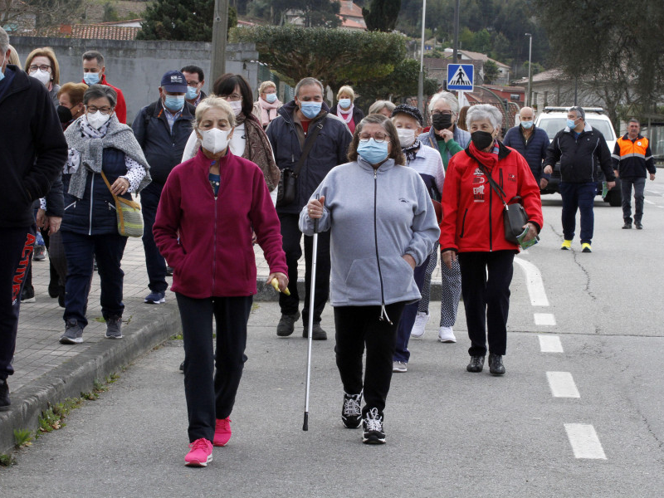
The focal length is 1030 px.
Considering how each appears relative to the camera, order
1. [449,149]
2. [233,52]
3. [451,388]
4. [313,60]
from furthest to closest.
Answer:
1. [313,60]
2. [233,52]
3. [449,149]
4. [451,388]

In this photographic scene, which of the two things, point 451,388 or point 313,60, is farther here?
point 313,60

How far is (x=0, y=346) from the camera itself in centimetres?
515

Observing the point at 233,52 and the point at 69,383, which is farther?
the point at 233,52

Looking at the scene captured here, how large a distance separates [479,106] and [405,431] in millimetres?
2612

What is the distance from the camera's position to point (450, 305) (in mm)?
8208

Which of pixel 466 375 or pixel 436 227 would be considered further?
pixel 466 375

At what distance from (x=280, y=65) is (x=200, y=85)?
3614cm

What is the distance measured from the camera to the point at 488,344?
753 centimetres

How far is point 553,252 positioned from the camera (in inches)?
547

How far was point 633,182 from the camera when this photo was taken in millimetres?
17081

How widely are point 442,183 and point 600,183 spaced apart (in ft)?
42.8

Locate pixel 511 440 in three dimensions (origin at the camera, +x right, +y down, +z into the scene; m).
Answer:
(0.95, 1.01, 5.41)

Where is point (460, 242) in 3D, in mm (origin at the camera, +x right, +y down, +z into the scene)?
(866, -42, 6951)

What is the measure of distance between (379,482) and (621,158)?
13.6m

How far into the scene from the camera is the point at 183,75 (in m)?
9.19

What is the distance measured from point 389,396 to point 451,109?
2.51 m

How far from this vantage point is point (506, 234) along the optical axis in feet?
22.3

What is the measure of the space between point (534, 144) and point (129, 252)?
554 centimetres

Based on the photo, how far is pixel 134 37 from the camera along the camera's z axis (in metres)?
60.7

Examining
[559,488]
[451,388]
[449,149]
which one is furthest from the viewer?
[449,149]

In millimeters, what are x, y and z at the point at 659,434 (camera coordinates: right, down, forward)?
(1765, 1000, 5534)

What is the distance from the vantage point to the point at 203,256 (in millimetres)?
4863
